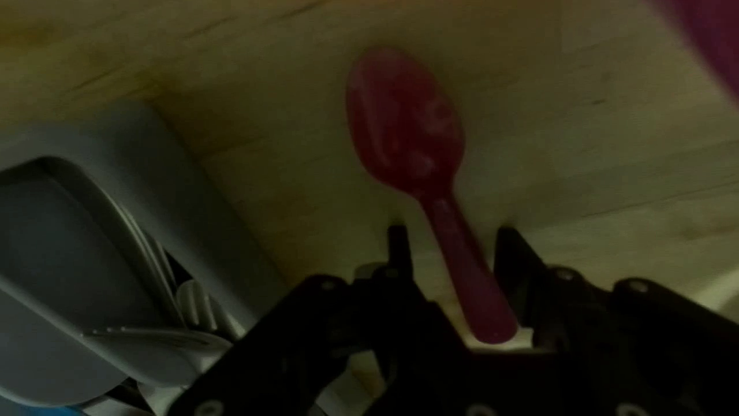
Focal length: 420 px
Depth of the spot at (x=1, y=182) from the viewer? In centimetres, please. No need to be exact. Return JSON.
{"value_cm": 12}

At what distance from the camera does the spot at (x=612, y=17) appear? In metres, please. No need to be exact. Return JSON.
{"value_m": 0.11}

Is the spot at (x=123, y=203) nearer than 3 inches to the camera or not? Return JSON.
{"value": false}

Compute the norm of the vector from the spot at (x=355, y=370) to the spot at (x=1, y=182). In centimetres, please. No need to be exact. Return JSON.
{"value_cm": 18}

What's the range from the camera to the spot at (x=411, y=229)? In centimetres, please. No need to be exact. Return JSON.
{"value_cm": 17}

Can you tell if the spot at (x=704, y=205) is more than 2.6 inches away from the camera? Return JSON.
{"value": true}

